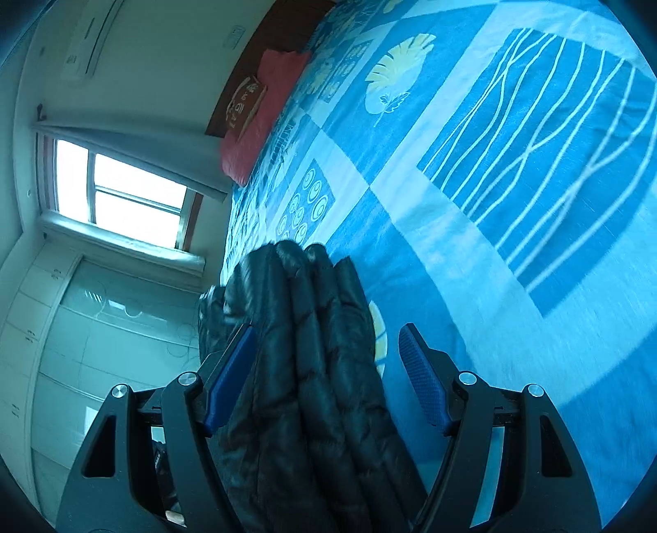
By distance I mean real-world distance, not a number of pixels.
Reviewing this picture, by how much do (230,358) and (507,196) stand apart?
15.2 cm

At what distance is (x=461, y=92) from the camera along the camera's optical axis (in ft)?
0.44

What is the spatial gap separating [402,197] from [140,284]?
8.924 feet

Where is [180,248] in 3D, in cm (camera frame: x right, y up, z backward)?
(-140.2, 14.3, -206.0)

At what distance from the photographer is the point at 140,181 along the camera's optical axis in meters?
1.59

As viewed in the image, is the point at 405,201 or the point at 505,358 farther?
the point at 405,201

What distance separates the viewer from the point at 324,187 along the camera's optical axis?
315mm

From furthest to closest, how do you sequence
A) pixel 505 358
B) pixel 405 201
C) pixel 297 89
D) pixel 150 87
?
pixel 150 87
pixel 297 89
pixel 405 201
pixel 505 358

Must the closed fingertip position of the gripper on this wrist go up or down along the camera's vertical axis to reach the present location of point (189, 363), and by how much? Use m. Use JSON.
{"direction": "down", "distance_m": 0.836}

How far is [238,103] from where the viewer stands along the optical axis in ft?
3.42

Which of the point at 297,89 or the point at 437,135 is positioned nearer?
the point at 437,135

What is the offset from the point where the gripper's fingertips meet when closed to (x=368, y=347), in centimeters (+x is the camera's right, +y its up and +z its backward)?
(2.6, -2.1, -3.7)

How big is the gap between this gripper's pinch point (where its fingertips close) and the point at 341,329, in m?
0.03

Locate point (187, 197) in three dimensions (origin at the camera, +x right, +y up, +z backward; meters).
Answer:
(-1.152, 0.535, -1.751)

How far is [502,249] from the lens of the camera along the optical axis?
106mm

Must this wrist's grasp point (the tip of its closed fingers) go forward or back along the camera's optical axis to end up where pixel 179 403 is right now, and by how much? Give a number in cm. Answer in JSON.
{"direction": "back", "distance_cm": 7.2}

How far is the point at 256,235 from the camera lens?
1.983 ft

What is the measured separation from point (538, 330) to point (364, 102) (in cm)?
31.0

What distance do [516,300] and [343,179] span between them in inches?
8.76

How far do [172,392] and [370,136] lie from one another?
0.27 metres

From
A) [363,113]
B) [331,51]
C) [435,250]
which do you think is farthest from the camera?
[331,51]

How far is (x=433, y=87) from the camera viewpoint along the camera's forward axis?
164 millimetres

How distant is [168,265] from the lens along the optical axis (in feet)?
6.32

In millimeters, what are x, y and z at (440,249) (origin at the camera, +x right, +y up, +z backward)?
(68, 9, -145)

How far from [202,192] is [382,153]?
1.72m

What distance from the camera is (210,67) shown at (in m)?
1.08

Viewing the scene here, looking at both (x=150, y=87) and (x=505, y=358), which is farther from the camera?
(x=150, y=87)
